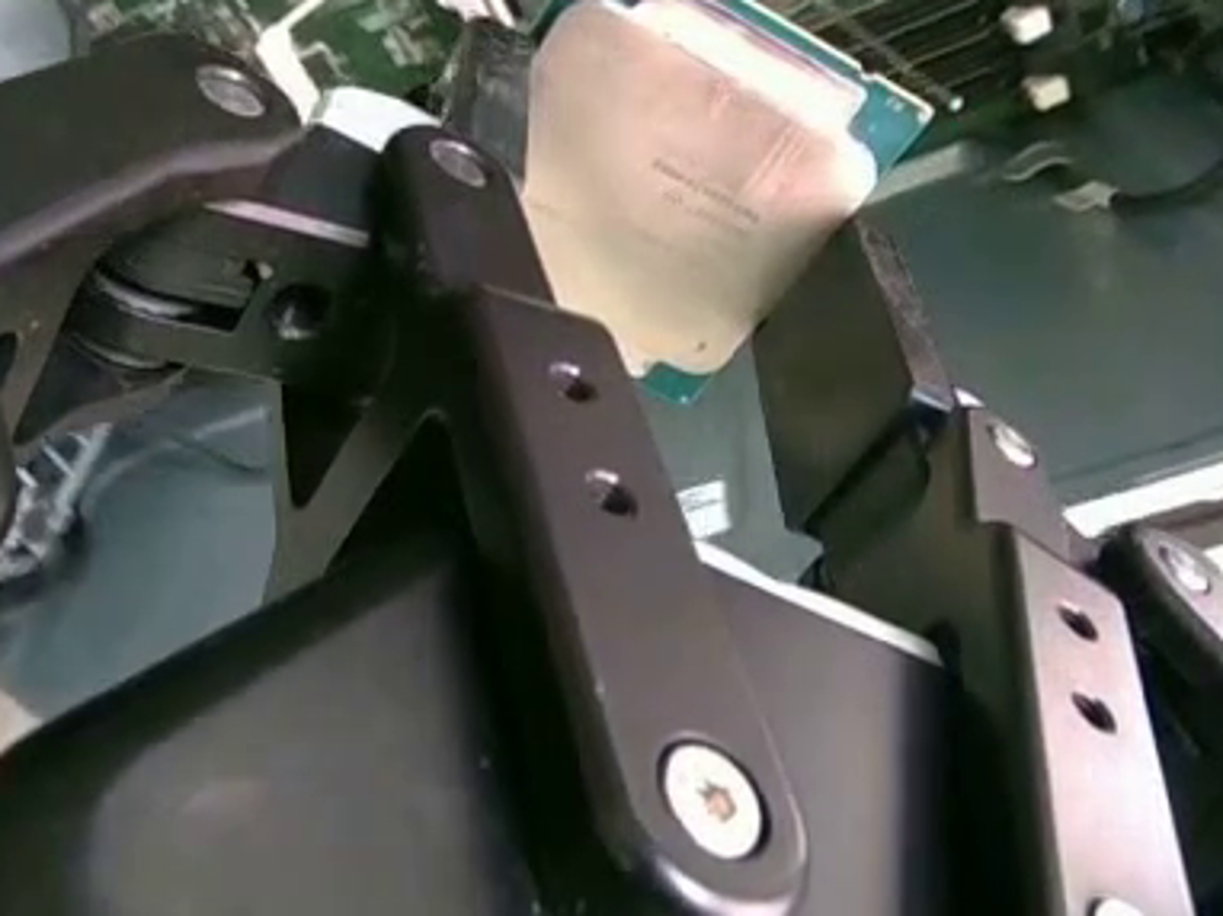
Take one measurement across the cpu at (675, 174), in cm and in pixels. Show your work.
Real size: about 4.0 cm
Endpoints: (528, 87), (812, 255)
Apparent size = sqrt((812 - 528)^2 + (255 - 87)^2) = 330 px
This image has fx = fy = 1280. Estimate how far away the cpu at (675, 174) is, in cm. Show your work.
Distance from the camera = focal length * real size / apparent size = 1280 * 4.0 / 330 = 15.5 cm
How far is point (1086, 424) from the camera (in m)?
0.253
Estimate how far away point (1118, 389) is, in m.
0.258
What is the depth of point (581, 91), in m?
0.141
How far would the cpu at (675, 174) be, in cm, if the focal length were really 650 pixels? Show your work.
Distance from the camera = focal length * real size / apparent size = 650 * 4.0 / 330 = 7.9 cm
